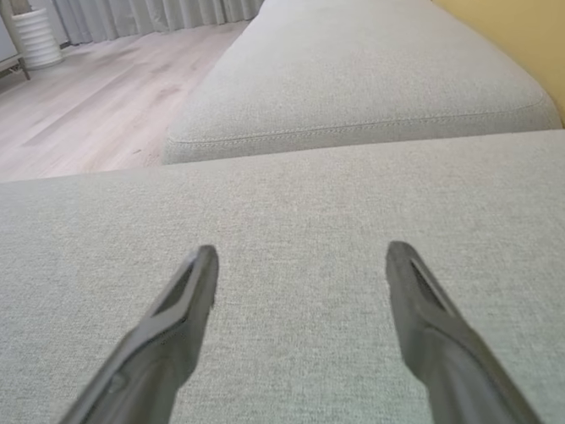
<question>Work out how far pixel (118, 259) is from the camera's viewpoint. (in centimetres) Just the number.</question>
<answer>27.3</answer>
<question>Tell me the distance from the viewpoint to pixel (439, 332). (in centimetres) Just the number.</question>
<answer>7.6</answer>
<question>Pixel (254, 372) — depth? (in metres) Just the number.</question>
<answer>0.188</answer>
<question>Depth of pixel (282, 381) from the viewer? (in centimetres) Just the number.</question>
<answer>18.3</answer>
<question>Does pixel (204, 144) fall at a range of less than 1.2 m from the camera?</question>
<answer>Yes.</answer>
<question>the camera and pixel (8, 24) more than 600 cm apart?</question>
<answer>No.</answer>
